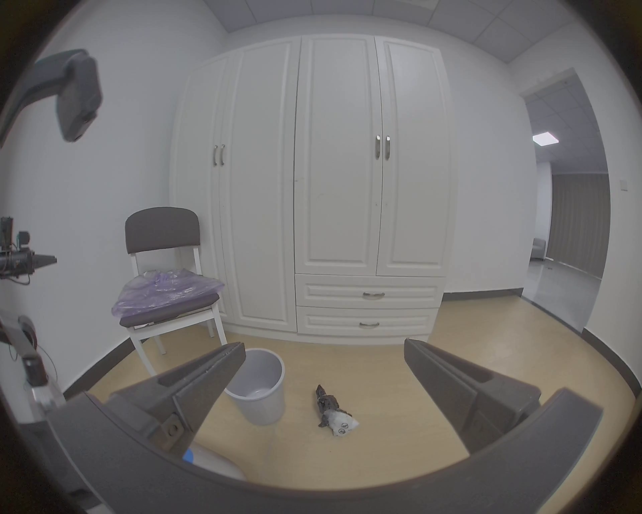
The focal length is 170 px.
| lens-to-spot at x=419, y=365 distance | 7.4 centimetres |
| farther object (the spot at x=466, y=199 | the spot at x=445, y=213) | the spot at x=466, y=199 |
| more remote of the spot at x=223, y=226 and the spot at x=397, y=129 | the spot at x=223, y=226 |
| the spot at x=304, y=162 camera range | 71.1 centimetres |
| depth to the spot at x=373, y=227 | 76.0 centimetres |
